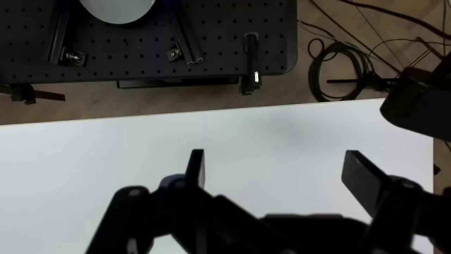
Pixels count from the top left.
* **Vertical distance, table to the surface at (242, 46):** 9.6 cm
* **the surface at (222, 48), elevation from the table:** 9.6 cm
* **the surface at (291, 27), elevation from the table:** 9.9 cm
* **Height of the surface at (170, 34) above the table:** 9.9 cm
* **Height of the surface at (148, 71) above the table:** 9.7 cm
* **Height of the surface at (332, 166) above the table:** 0.0 cm
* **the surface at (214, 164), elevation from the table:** 0.0 cm
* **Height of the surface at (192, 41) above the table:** 11.2 cm
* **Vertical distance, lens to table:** 61.1 cm
